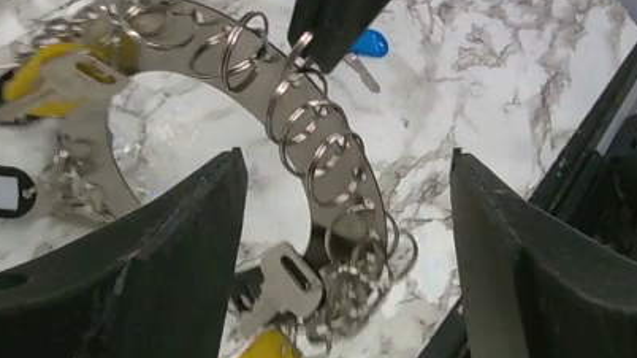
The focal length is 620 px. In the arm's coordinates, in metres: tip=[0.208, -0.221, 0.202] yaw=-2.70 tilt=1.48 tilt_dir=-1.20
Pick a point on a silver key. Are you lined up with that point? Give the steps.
Silver key: pixel (293, 289)
Spot straight below the gripper: (126, 322)
Offset right in the image ≈ 0.011 m
Offset up in the image ≈ -0.016 m (as if seen from straight overhead; perspective puts the point's pixel above the landing spot)
Image right, in the arm's axes = (cos(yaw), sin(yaw)) = (cos(-2.70), sin(-2.70)) = (-0.904, -0.427)
Image up, in the arm's axes = (-sin(yaw), cos(yaw)) = (0.427, -0.904)
Move = offset right × image right + offset up × image up = 0.011 × (-0.904, -0.427) + (-0.016) × (0.427, -0.904) = (-0.017, 0.010) m
Target = tip + move = (0.208, -0.221) + (-0.017, 0.010) = (0.191, -0.211) m
Distance to move = √((-0.017)² + 0.010²) = 0.01972 m
Lined up (within 0.02 m)? 0.01972 < 0.02, so yes
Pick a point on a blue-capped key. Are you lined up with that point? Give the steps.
Blue-capped key: pixel (371, 49)
Spot straight below the gripper: (126, 322)
Offset right in the image ≈ 0.127 m
Offset up in the image ≈ 0.201 m
Image right, in the arm's axes = (cos(yaw), sin(yaw)) = (cos(-2.70), sin(-2.70)) = (-0.904, -0.427)
Image up, in the arm's axes = (-sin(yaw), cos(yaw)) = (0.427, -0.904)
Move = offset right × image right + offset up × image up = 0.127 × (-0.904, -0.427) + 0.201 × (0.427, -0.904) = (-0.029, -0.236) m
Target = tip + move = (0.208, -0.221) + (-0.029, -0.236) = (0.179, -0.457) m
Distance to move = √((-0.029)² + (-0.236)²) = 0.238 m
Lined up (within 0.02 m)? 0.238 ≥ 0.02, so no
